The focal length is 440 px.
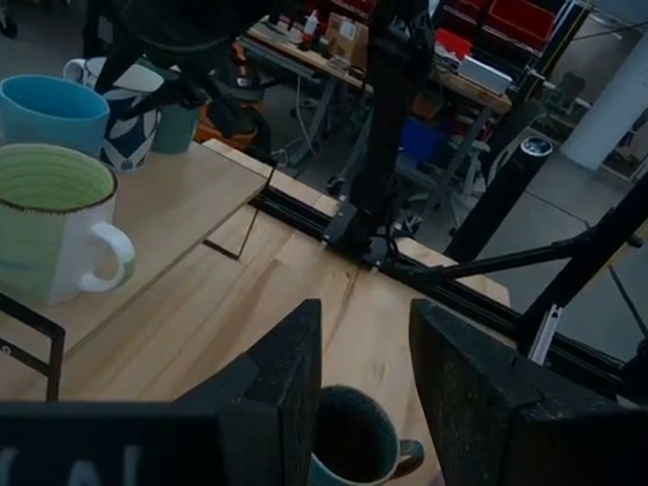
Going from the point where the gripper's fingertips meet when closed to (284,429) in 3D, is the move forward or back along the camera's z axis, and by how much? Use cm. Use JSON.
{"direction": "back", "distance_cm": 4.7}

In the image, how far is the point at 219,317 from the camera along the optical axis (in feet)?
1.950

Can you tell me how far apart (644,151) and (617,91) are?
2.619 ft

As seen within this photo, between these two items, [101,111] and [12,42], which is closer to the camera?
[101,111]

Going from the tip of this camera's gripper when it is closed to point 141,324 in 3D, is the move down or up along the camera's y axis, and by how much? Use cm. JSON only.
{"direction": "down", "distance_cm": 8.0}

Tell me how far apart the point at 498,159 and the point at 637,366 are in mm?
2290

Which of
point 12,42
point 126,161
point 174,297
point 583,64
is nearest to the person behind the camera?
point 126,161

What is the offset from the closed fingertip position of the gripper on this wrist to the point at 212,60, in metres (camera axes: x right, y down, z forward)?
(-0.103, -0.170, 0.250)

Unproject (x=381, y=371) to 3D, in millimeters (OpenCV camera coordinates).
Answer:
(83, 187, 631)

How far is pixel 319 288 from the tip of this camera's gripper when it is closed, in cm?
62.0

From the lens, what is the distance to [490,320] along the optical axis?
827 millimetres

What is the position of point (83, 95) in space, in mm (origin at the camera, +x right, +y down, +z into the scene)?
(-238, -146, 434)

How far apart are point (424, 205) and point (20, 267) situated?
3003mm

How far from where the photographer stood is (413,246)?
955 mm

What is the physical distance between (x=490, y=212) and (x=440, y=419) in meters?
1.925

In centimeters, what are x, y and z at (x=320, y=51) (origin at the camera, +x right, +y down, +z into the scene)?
(-2.1, -127.4, 292.5)

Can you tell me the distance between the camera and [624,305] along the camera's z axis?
10.590ft

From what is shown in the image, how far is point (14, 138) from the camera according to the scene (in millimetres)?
386

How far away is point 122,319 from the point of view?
53.3 centimetres

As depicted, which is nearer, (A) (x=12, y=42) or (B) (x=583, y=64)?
(A) (x=12, y=42)

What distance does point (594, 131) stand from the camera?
16.602 feet

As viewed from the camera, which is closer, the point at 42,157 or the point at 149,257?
the point at 42,157

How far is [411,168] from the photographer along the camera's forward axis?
3.104 meters

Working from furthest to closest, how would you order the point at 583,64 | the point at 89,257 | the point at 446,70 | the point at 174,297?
the point at 583,64, the point at 446,70, the point at 174,297, the point at 89,257

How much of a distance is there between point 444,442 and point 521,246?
138.40 inches

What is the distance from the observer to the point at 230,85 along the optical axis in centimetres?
39.9

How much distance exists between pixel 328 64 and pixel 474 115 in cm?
101.2
